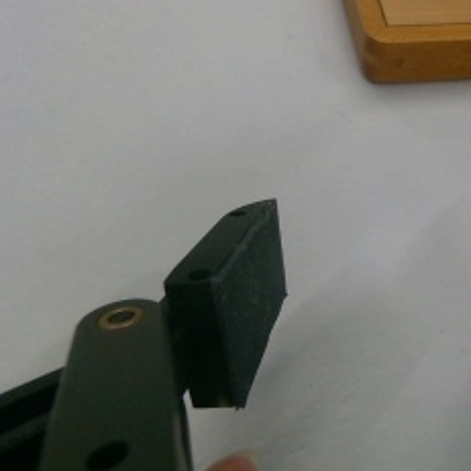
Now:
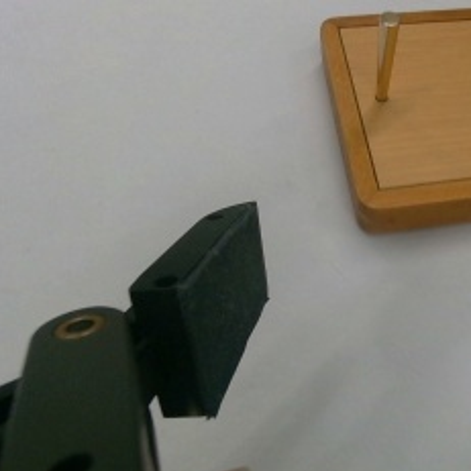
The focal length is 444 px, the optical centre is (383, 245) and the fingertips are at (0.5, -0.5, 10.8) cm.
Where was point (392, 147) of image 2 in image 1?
out of view
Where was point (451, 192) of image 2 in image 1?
[463, 33]
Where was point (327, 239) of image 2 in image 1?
[332, 88]
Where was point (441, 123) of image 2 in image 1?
out of view
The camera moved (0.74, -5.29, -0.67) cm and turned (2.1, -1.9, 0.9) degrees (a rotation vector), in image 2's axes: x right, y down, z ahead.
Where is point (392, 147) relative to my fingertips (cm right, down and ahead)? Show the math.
In image 1: out of view, so can't triangulate
Depth by eye ≈ 18.2 cm
Right of the camera = (x - centre x) · depth / focal length = (392 - 383) · 18.2 / 444 = 0.4 cm
Down from the camera = (y - centre y) · depth / focal length = (147 - 245) · 18.2 / 444 = -4.0 cm
Offset = (right, down, depth) - fingertips = (0.4, -4.0, 18.2) - (0.5, -0.5, 10.8) = (-0.1, -3.5, 7.4) cm
Between the fingers? no
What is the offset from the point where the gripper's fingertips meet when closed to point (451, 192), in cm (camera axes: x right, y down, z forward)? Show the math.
In image 1: (463, 33)
Lens distortion: small
Corrected for the turn = (463, 33) rotated by (-2.1, 1.9, -0.9) degrees = (474, 50)
Disparity in y = 50 - 192 = -142 px
Pixels from centre = 50 - 245 = -195 px
Depth = (focal length · move down - pixels from centre · move ahead) / disparity = (444 · (-5.29) - (-195) · (-0.67)) / (-142) = (-2348.76 - 130.65) / (-142) = -2479.41 / (-142) = 17.5 cm
Right of the camera = (x - centre x) · depth / focal length = (451 - 383) · 17.5 / 444 = 2.7 cm
Down from the camera = (y - centre y) · depth / focal length = (192 - 245) · 17.5 / 444 = -2.1 cm
Offset = (right, down, depth) - fingertips = (2.7, -2.1, 17.5) - (0.5, -0.5, 10.8) = (2.2, -1.6, 6.7) cm
Between the fingers? no
